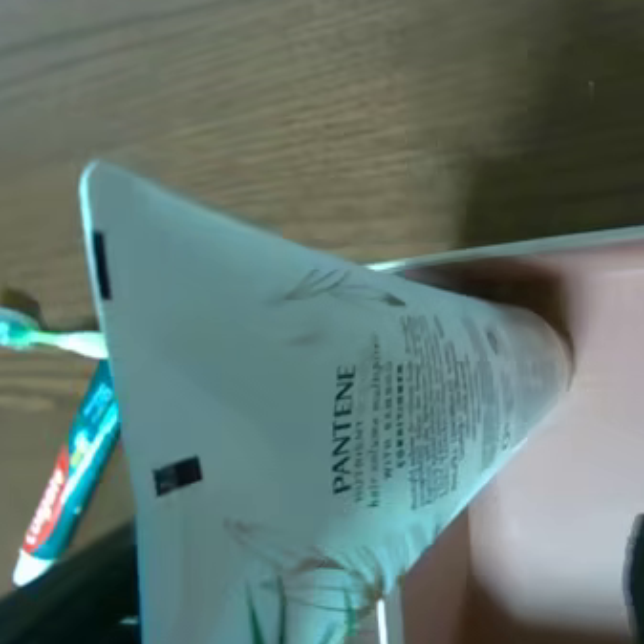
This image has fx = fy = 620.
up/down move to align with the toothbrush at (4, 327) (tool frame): 7.2 cm down.
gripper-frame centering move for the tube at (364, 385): 0.6 cm left, 2.1 cm up.
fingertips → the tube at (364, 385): 2.8 cm.
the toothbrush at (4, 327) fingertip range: 34.6 cm.
